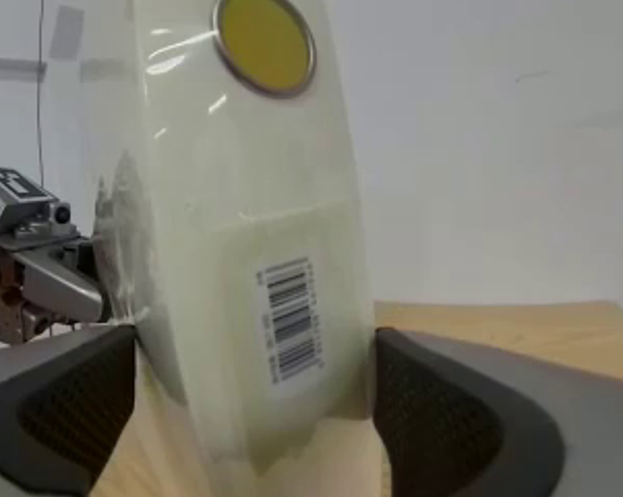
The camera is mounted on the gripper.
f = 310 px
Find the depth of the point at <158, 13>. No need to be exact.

2 in

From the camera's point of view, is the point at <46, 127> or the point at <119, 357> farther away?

the point at <46, 127>

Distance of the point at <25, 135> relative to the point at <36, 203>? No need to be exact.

31 in

